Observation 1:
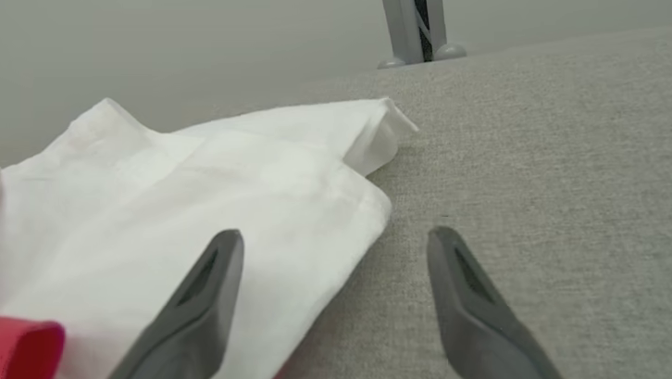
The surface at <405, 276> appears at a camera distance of 140 mm.
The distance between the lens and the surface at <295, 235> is 133 mm.
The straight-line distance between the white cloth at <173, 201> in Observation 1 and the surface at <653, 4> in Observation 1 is 564 mm.
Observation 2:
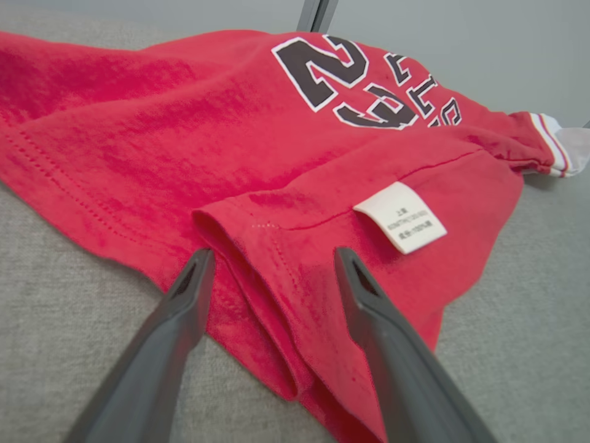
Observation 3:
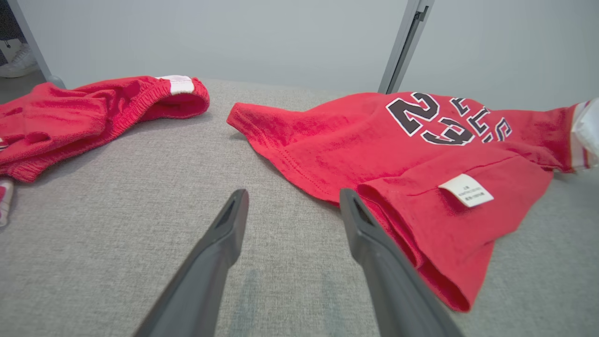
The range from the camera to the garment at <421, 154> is 220 mm.
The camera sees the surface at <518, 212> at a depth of 186 mm.
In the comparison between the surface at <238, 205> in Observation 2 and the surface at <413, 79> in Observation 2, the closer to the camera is the surface at <238, 205> in Observation 2.
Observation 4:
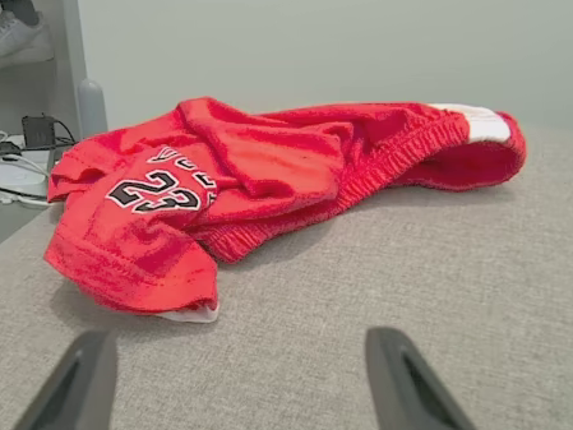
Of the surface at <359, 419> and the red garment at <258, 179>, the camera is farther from the red garment at <258, 179>.
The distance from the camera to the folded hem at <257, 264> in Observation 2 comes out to 101 mm.
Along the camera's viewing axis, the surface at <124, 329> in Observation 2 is 90 mm out.
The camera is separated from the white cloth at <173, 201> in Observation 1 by 147 mm.
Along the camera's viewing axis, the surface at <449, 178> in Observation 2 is 178 mm out.
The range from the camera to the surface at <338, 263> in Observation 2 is 98 mm.
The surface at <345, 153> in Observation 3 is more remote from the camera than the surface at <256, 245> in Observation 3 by 53 mm.
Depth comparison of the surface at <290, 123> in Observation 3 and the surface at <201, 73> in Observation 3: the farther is the surface at <201, 73> in Observation 3.
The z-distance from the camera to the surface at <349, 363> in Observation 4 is 238 mm.
